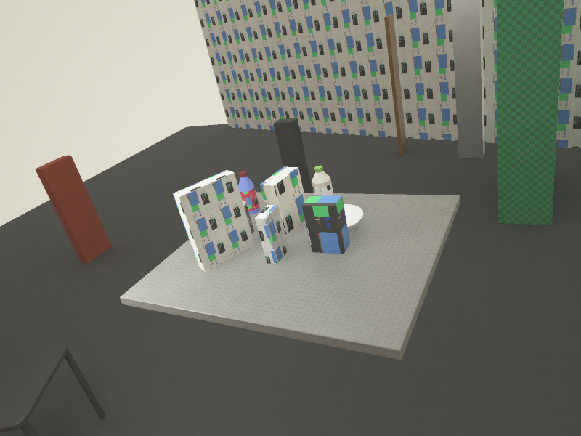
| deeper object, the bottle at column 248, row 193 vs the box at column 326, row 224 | The bottle. |
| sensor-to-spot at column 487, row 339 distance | 7 feet. |
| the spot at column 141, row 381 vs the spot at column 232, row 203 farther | The spot at column 141, row 381. |
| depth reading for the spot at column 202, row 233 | 5 feet. |
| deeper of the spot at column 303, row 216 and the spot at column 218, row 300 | The spot at column 303, row 216. |
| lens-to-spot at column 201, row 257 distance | 5 feet. |
